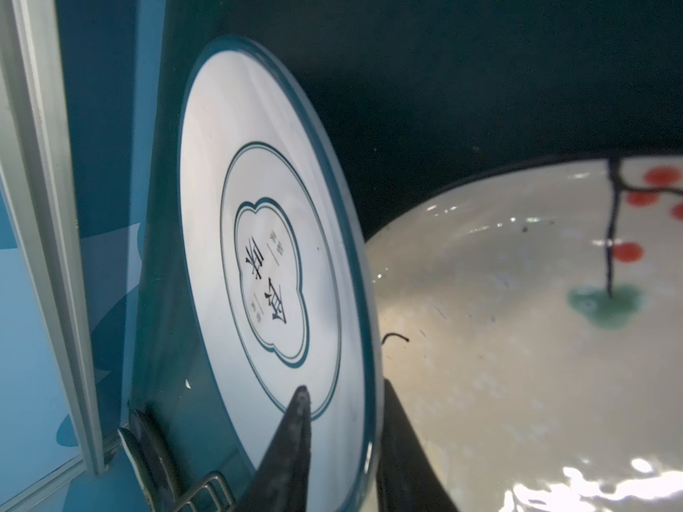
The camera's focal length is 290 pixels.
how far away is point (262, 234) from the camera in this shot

The depth is 5.7 in.

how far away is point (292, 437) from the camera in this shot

The depth is 2.8 in.

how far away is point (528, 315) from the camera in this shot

The depth is 3.5 in.

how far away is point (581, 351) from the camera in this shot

The depth is 3.3 in.

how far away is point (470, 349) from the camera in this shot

The depth is 4.1 in.

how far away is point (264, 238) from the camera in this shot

The depth is 5.7 in.

